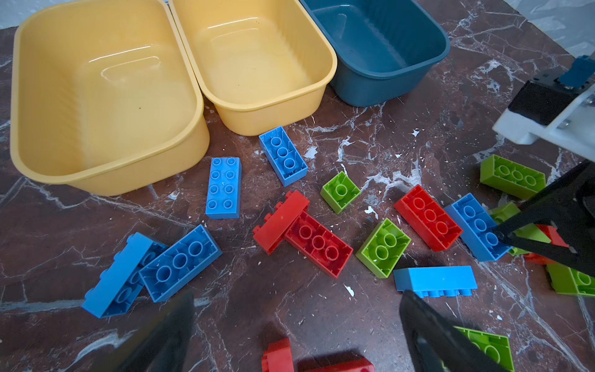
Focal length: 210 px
Query: To slide the red lego @ (432, 223) away from the blue brick @ (193, 253), which way do I push it, left or right, from the camera's view?
Result: Right.
Query: Moving from the red lego @ (432, 223) to the blue brick @ (193, 253), does the horizontal pixel coordinate increase?
Result: No.
Query: Should someone behind the camera, looking the same way, grab the blue lego @ (108, 298) with their left or right hand to avoid reaching across their body?
Result: Left.
